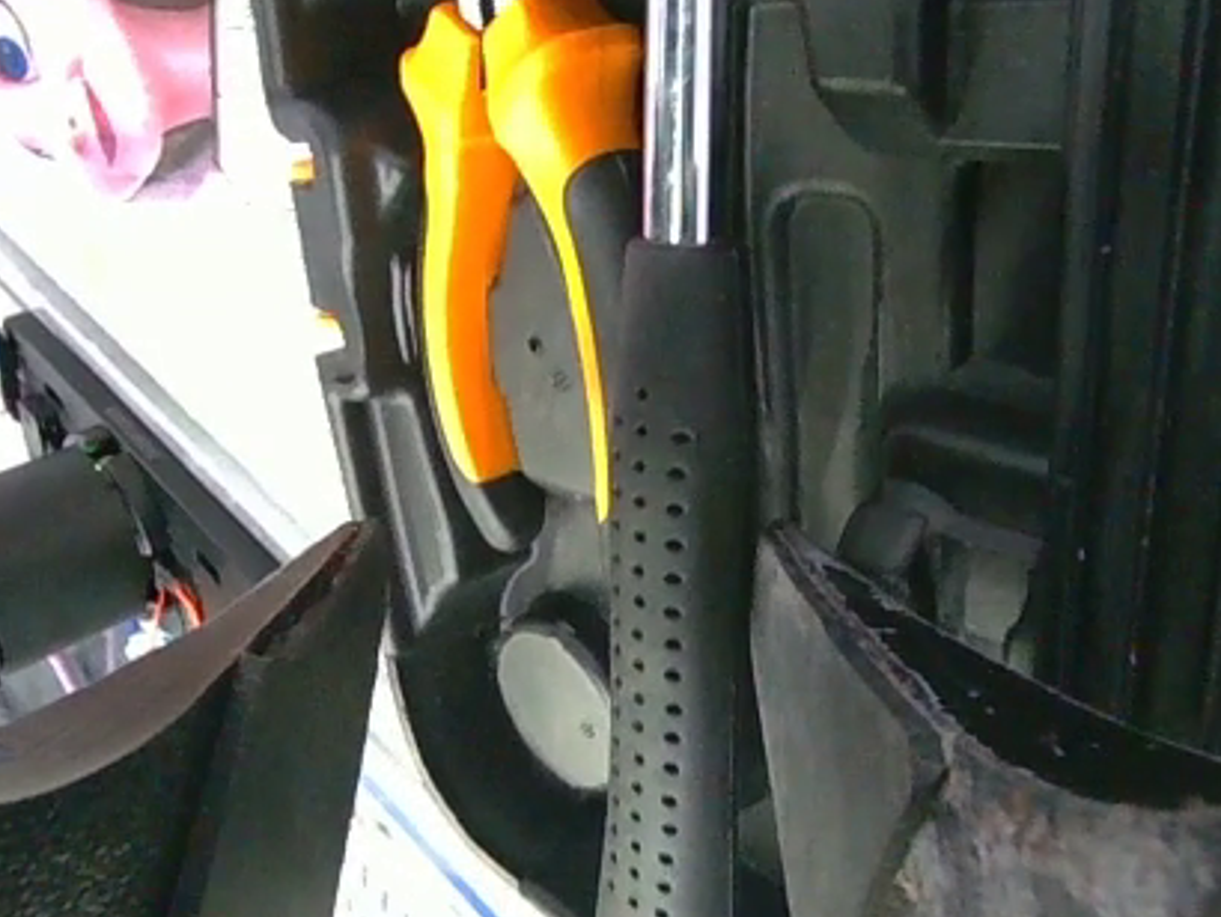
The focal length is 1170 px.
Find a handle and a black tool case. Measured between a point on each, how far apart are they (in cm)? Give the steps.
Handle: at (683, 424), depth ~ 14.0 cm
Black tool case: at (1127, 102), depth ~ 10.0 cm
Difference across the image ~ 4.5 cm
Depth difference = 14.0 - 10.0 = 4.0 cm
Total distance = sqrt(difference across the image**2 + depth difference**2) = sqrt(4.5**2 + 4.0**2) = 6.0 cm
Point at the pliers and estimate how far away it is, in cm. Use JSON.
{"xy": [522, 72], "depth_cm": 15.6}
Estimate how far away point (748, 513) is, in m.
0.145
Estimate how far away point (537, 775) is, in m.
0.239
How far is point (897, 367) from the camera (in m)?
0.150
